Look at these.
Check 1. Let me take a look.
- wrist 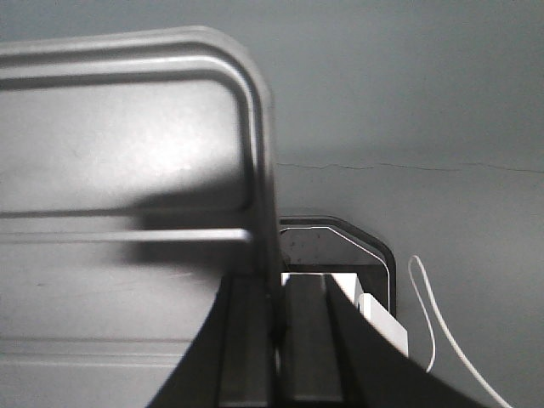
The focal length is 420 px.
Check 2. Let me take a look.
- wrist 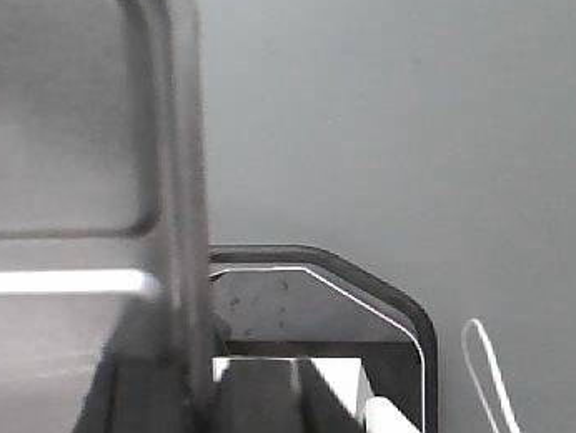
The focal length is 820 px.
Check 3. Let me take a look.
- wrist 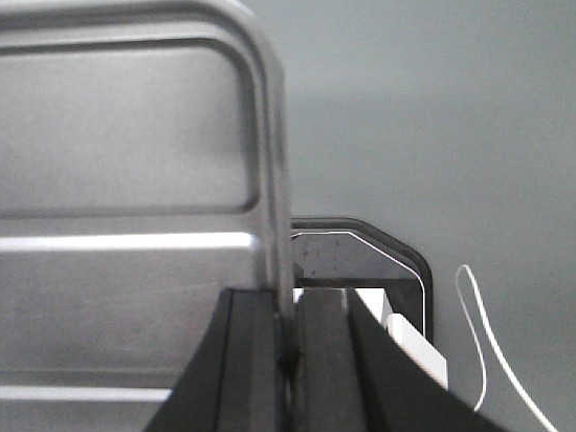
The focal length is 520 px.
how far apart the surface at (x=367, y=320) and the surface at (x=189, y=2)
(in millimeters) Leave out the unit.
76

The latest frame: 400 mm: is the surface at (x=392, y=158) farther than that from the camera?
yes

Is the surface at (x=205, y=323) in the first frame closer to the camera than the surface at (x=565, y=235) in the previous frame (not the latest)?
yes

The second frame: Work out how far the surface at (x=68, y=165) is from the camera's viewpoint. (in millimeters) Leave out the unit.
111

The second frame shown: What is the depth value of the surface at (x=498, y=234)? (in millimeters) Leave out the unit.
938

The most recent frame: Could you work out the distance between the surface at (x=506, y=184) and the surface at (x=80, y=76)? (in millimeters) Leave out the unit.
934

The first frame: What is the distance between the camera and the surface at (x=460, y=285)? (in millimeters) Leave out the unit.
913

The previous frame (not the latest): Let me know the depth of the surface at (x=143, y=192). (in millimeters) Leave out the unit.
118

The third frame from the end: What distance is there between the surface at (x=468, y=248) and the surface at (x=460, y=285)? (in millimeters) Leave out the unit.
81

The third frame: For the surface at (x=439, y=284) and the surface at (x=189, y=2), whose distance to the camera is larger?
surface at (x=439, y=284)

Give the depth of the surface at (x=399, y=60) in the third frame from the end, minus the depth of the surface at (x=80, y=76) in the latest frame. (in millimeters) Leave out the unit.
801

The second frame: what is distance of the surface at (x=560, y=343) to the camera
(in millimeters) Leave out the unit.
946

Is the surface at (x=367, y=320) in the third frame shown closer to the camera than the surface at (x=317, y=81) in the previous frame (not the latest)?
yes

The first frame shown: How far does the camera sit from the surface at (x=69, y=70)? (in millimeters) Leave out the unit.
121

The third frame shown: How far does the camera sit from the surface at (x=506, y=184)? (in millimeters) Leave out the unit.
942

